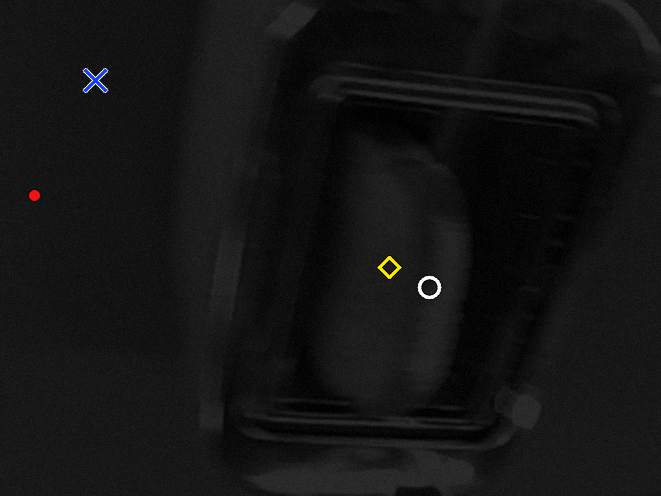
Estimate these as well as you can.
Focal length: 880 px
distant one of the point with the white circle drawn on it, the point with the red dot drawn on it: the point with the red dot drawn on it
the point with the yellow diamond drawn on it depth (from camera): 321 millimeters
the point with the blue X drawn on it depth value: 464 millimeters
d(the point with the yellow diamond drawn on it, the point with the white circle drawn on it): 17 millimeters
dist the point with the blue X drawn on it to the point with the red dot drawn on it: 79 millimeters
